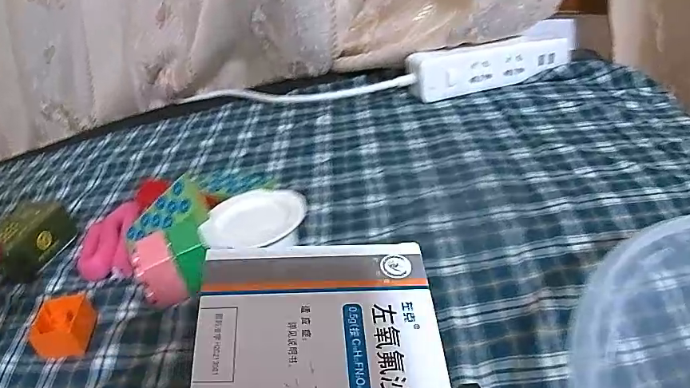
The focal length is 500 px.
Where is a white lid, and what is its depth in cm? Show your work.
Pixel: (259, 216)
Edges: (202, 223), (305, 214)
Size in the image = sqrt((305 - 202)^2 + (223 - 214)^2) = 103 px
True size ≈ 6.4 cm
Distance = focal length * true size / size in the image = 500 * 6.4 / 103 = 31.1 cm
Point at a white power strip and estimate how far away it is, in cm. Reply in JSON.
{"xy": [473, 69], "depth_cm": 44.0}
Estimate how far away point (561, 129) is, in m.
0.367
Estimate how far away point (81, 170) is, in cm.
47.7
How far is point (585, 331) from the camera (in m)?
0.171
